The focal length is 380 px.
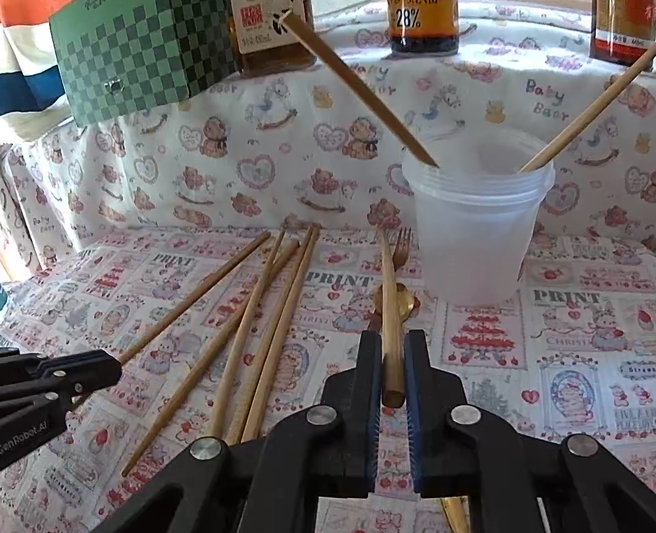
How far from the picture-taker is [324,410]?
8.0cm

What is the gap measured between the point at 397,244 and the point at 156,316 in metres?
0.214

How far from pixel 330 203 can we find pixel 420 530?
26.4 cm

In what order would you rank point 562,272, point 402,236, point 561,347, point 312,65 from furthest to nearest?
point 402,236 > point 312,65 > point 562,272 > point 561,347

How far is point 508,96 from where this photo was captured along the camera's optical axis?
22.9 cm

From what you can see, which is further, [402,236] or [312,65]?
[402,236]

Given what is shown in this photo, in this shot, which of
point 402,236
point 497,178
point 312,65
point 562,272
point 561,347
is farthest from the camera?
point 402,236

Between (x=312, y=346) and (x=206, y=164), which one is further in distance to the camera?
(x=206, y=164)

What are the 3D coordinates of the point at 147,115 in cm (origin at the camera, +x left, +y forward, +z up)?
(18.3, 31.8, 14.1)

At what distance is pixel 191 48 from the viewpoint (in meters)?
0.260

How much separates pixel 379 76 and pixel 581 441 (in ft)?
0.854

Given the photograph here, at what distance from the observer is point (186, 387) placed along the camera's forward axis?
8.99 inches

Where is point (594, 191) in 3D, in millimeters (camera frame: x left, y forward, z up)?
(-219, 252, 61)

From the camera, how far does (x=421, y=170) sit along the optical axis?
20.3 cm

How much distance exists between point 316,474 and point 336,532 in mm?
118

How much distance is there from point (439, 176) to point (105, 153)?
0.368 meters

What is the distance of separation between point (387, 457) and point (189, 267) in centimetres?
24.8

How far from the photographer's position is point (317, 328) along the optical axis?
0.844ft

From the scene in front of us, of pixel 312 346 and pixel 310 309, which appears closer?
pixel 312 346

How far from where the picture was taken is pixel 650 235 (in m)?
0.253

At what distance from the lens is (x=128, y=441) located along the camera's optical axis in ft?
0.655

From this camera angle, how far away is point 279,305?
10.96 inches

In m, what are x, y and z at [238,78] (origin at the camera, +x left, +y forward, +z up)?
(0.084, 0.296, 0.162)
